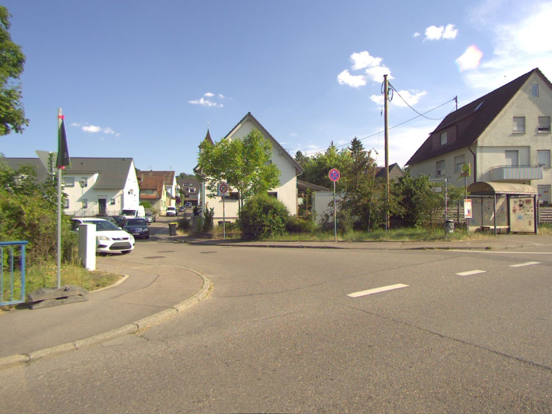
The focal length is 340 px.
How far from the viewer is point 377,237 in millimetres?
16186

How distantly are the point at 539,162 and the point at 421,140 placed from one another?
14.2 meters

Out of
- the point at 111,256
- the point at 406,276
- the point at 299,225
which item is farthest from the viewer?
the point at 299,225

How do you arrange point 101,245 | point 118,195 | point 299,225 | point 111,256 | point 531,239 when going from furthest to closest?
point 118,195, point 299,225, point 531,239, point 101,245, point 111,256

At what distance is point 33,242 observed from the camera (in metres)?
7.70

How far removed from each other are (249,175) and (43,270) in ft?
64.7

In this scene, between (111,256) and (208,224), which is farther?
(208,224)

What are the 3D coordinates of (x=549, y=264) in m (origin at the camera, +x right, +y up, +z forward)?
(7.43, -1.49, 9.54)

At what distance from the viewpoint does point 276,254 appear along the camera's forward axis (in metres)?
12.4

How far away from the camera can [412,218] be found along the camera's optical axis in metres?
22.2

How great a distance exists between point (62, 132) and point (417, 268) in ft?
27.3

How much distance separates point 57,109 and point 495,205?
21.9 meters

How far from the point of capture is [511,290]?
21.8 feet

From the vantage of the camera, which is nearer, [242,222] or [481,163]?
[242,222]

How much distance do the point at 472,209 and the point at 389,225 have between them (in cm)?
477

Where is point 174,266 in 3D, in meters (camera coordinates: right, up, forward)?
(-2.68, -1.51, 8.82)

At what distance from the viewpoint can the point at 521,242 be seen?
1445 centimetres

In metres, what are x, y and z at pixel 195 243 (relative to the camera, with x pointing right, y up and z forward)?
(-4.55, -1.98, 19.04)

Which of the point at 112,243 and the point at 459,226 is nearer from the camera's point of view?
the point at 112,243

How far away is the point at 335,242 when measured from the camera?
50.2 feet

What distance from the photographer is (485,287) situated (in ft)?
22.9

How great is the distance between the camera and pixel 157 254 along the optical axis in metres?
12.7

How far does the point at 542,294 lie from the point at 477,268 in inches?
99.6
